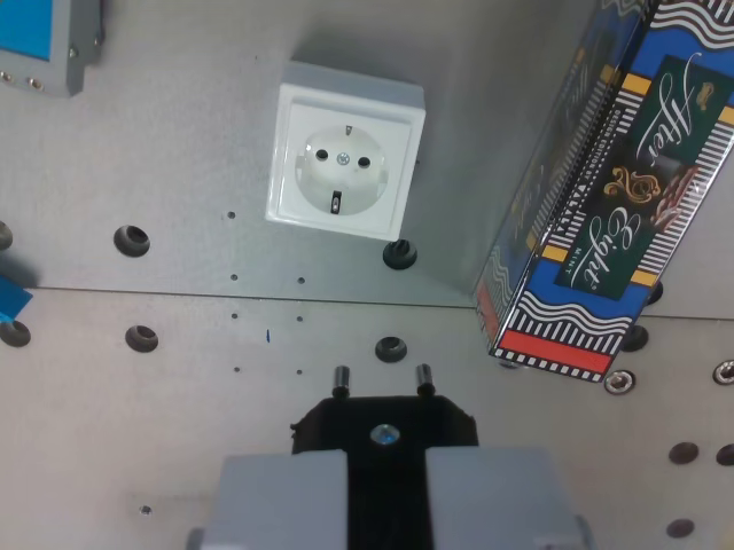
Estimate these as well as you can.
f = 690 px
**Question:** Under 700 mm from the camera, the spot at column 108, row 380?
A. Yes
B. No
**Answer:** A

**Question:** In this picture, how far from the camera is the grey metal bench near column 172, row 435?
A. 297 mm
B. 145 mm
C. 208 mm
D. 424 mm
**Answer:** D

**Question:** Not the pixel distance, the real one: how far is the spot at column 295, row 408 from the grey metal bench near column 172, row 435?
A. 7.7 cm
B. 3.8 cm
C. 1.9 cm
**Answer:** A

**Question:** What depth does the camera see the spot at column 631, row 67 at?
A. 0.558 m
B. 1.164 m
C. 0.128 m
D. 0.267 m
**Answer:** D

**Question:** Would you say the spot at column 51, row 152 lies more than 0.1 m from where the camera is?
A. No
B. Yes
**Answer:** B

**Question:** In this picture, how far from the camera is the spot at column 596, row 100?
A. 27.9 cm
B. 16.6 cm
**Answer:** A

